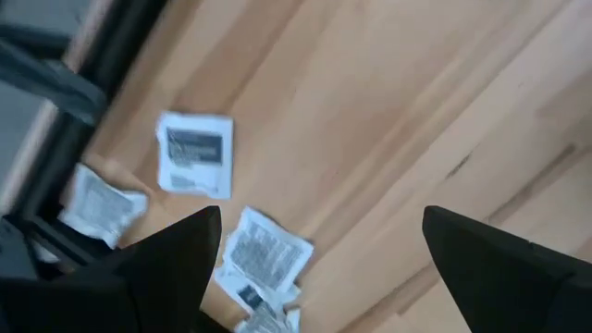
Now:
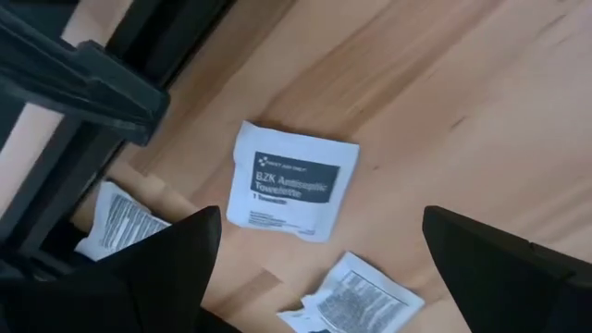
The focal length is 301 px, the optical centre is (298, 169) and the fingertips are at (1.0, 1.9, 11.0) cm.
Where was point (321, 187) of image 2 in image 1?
[212, 152]
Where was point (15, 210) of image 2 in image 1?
[21, 193]
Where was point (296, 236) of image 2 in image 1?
[207, 195]
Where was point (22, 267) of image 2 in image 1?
[22, 230]
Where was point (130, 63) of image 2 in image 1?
[87, 78]
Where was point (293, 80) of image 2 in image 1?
[187, 80]
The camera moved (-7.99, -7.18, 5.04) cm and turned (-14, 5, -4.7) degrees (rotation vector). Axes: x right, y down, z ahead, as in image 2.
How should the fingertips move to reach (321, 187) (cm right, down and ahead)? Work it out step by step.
In image 1: (212, 152)
Lens distortion: small
Without the rotation = (212, 152) rotated by (14, -5, 4.7) degrees = (183, 65)
Parallax in x = 183 − 321 = -138 px
Pixels from centre = 183 − 298 = -115 px
Depth = (focal length × move right − pixels from centre × move ahead) ÷ parallax = (301 × (-7.99) − (-115) × 5.04) ÷ (-138) = (-2404.99 − (-579.6)) ÷ (-138) = -1825.39 ÷ (-138) = 13.2 cm
Right of the camera = (x − centre x) × depth ÷ focal length = (321 − 298) × 13.2 ÷ 301 = 1.0 cm
Down from the camera = (y − centre y) × depth ÷ focal length = (187 − 169) × 13.2 ÷ 301 = 0.8 cm
From the fingertips = (right, down, depth) − fingertips = (1.0, 0.8, 13.2) − (1.0, 1.9, 11.0) = (0.0, -1.1, 2.2) cm
Between the fingers? no
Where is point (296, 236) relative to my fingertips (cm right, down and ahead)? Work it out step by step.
In image 1: (207, 195)
Lens distortion: small
Without the rotation = (207, 195) rotated by (14, -5, 4.7) degrees = (177, 112)
Parallax in y = 112 − 236 = -124 px
Pixels from centre = 112 − 169 = -57 px
Depth = (focal length × move down − pixels from centre × move ahead) ÷ parallax = (301 × (-7.18) − (-57) × 5.04) ÷ (-124) = (-2161.18 − (-287.28)) ÷ (-124) = -1873.9 ÷ (-124) = 15.1 cm
Right of the camera = (x − centre x) × depth ÷ focal length = (296 − 298) × 15.1 ÷ 301 = -0.1 cm
Down from the camera = (y − centre y) × depth ÷ focal length = (236 − 169) × 15.1 ÷ 301 = 3.4 cm
From the fingertips = (right, down, depth) − fingertips = (-0.1, 3.4, 15.1) − (1.0, 1.9, 11.0) = (-1.1, 1.5, 4.1) cm
Between the fingers? no
